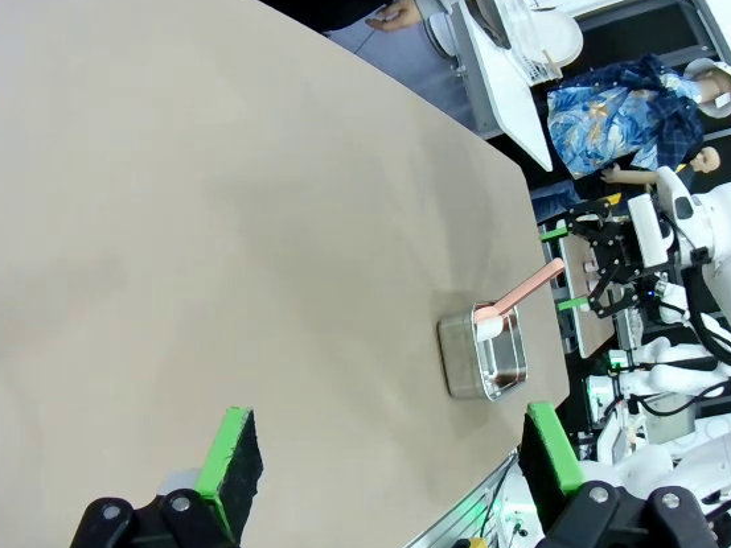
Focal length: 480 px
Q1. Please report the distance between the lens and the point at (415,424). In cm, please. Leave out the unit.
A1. 51.5

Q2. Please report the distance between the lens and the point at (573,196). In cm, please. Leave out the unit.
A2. 188.1

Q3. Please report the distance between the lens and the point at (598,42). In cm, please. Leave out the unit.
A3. 436.0

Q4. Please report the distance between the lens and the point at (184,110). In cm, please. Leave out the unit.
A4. 35.1

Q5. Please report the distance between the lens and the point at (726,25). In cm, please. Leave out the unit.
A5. 328.6

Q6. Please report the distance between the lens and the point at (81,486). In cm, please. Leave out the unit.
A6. 22.4

